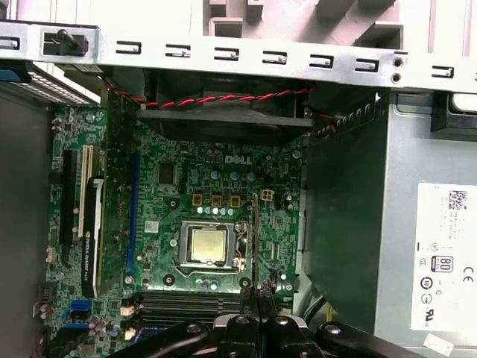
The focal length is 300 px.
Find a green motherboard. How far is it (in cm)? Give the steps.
Location: (188, 192)
Opposite edges: (49, 222), (297, 242)
Size in the image = √((297 - 49)² + (242 - 222)²) = 249 px
Actual size ≈ 24.2 cm
Depth = focal length × actual size / size in the image = 300 × 24.2 / 249 = 29.2 cm
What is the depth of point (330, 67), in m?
0.137
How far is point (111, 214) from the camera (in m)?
0.229
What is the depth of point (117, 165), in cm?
23.5
